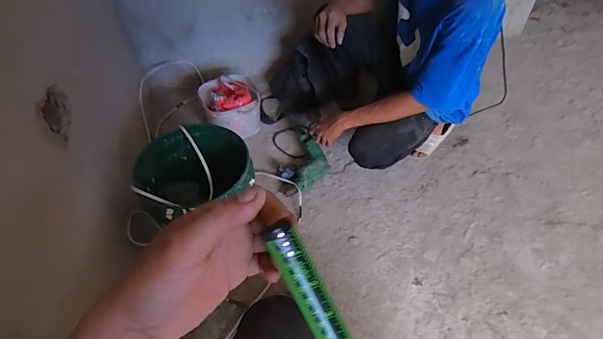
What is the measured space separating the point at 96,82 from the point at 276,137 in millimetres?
665

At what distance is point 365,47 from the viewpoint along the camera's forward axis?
50.22 inches

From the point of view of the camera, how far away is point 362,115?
1109 millimetres

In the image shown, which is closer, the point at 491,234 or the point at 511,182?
the point at 491,234

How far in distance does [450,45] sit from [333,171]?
59.2 centimetres

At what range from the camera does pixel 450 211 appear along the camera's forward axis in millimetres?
1181

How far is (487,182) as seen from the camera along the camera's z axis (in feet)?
4.15

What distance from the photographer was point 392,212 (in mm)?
1166

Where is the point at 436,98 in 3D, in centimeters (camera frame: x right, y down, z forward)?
(38.8, -20.4, 102.6)

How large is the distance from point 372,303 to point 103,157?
88.0 cm

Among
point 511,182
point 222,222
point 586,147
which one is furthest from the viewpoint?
point 586,147

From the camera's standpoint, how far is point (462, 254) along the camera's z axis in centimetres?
106.8

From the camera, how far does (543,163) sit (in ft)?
4.47

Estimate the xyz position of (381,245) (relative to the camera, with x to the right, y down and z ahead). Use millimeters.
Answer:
(246, 232, 1091)

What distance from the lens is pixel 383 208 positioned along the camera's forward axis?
1185 millimetres

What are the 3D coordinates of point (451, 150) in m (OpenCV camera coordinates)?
(0.582, -0.073, 1.388)

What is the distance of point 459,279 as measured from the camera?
102.1 cm

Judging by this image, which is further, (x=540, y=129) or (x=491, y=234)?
(x=540, y=129)

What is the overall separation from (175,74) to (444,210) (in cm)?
121.4

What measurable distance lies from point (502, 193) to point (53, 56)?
137.2 cm

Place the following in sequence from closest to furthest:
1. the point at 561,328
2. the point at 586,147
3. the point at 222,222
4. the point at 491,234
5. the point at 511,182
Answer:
the point at 222,222
the point at 561,328
the point at 491,234
the point at 511,182
the point at 586,147

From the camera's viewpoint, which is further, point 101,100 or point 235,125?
point 235,125

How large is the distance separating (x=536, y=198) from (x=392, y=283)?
0.61m
